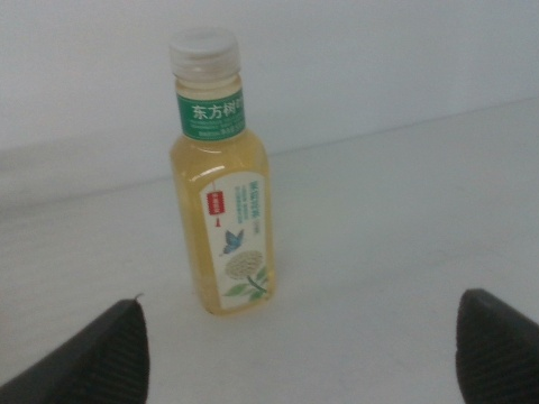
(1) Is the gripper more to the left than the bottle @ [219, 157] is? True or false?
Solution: false
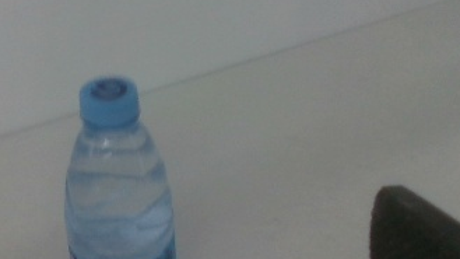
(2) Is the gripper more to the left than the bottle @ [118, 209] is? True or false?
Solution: false
